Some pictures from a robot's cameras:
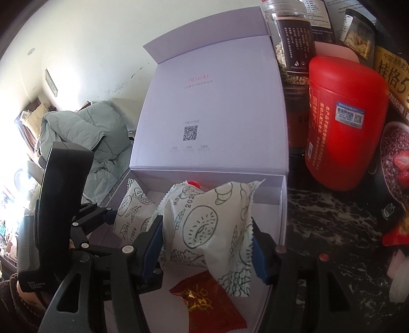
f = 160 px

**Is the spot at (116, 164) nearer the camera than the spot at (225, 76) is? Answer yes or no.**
No

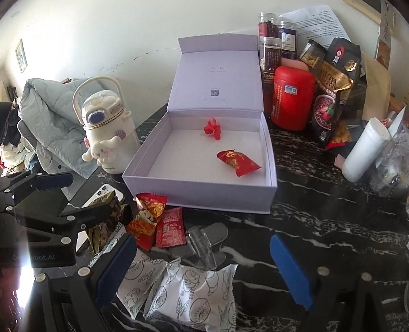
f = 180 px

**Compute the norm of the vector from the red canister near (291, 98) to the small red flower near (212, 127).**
19.9cm

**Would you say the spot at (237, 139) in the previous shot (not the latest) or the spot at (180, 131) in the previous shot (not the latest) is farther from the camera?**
The spot at (180, 131) in the previous shot (not the latest)

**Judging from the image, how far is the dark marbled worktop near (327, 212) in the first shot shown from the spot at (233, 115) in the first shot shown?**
16.6cm

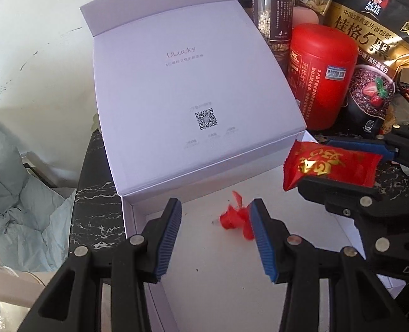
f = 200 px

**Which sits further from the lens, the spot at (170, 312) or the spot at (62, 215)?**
The spot at (62, 215)

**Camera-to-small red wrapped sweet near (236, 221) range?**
20.5cm

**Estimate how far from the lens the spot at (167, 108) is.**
19.6cm

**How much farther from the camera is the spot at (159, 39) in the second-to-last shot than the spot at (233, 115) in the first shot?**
39.4cm

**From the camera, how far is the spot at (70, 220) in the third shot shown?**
48.0cm

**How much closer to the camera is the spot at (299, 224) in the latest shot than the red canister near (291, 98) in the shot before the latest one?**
14.9cm

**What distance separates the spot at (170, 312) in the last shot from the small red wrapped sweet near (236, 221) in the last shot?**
12.7cm

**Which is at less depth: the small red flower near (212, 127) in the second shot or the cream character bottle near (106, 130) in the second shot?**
The cream character bottle

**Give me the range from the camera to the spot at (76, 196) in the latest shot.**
26.8cm

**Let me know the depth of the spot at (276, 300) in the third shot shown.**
15.6cm

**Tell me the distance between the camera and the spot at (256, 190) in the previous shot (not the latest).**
21.5cm

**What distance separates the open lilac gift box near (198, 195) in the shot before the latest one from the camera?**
24.3cm

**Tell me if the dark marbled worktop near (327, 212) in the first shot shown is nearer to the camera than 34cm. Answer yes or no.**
Yes

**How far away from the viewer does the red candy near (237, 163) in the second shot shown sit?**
28.4cm

